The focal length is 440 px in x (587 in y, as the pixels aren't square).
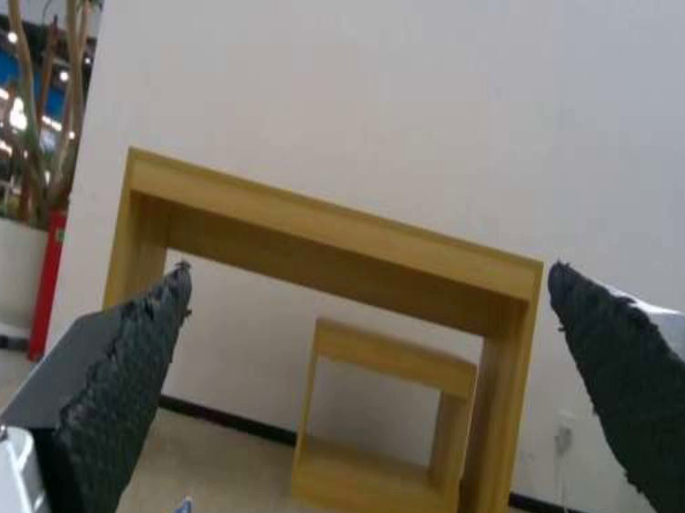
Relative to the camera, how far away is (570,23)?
2.099 m

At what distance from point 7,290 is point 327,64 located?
1765 mm

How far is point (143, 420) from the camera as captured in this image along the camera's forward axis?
0.098 metres

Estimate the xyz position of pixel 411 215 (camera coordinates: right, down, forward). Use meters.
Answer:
(0.316, -0.137, 2.029)

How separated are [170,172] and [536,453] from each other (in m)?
1.785

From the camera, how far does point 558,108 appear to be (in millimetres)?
2079

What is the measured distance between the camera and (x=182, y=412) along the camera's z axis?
196.1cm

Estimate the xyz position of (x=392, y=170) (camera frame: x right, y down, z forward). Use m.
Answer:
(0.226, -0.294, 2.044)

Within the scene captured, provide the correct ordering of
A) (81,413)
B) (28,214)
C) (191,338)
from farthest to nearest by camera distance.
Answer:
(28,214), (191,338), (81,413)

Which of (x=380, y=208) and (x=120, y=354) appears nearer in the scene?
(x=120, y=354)

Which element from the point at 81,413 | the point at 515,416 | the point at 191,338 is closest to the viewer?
the point at 81,413

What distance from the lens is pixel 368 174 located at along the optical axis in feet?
6.692

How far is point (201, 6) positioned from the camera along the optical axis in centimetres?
205.4

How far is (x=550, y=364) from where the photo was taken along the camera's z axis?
2.019 meters

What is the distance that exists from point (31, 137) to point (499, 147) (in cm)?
235.7

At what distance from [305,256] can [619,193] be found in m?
1.491

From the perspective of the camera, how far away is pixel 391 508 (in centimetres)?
150.1

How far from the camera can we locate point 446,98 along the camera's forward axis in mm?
2067

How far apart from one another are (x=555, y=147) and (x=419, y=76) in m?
0.679

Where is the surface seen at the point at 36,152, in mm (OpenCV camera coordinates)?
(-1612, -409, 2305)

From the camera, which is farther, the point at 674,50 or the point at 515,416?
the point at 674,50

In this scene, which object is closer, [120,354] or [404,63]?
[120,354]

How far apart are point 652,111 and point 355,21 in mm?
1423
